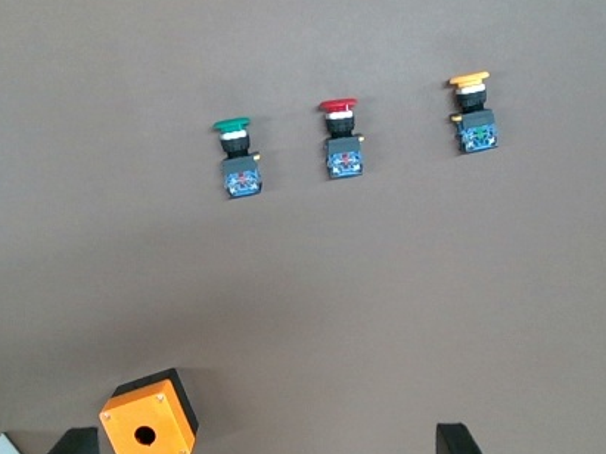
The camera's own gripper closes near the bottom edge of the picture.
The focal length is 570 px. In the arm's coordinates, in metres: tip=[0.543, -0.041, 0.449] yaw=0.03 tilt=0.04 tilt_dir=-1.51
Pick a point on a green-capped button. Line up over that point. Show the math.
Green-capped button: at (236, 154)
Spot straight below the gripper: (290, 218)
Offset right in the image ≈ -0.053 m
Offset up in the image ≈ 0.070 m
Image right, in the arm's axes = (cos(yaw), sin(yaw)) = (cos(0.03), sin(0.03)) = (1.000, 0.030)
Image up, in the arm's axes = (-sin(yaw), cos(yaw)) = (-0.030, 1.000)
Move = offset right × image right + offset up × image up = -0.053 × (1.000, 0.030) + 0.070 × (-0.030, 1.000) = (-0.055, 0.068) m
New position = tip + move = (0.543, -0.041) + (-0.055, 0.068) = (0.488, 0.027) m
Length of the move = √((-0.055)² + 0.068²) = 0.087 m
Lined up before the move (within 0.02 m)? 0.087 ≥ 0.02, so no
